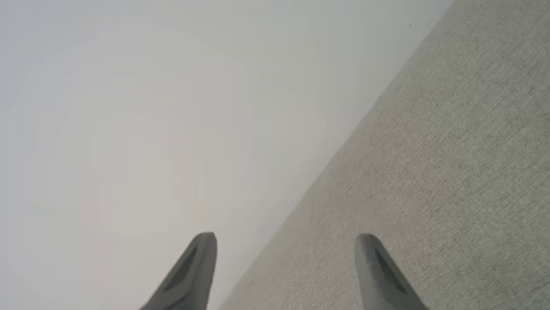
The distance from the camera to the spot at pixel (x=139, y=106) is 56.3 cm.
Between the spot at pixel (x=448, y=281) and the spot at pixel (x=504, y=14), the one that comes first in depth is the spot at pixel (x=448, y=281).
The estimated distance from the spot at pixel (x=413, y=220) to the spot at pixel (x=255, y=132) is 38.5 cm.
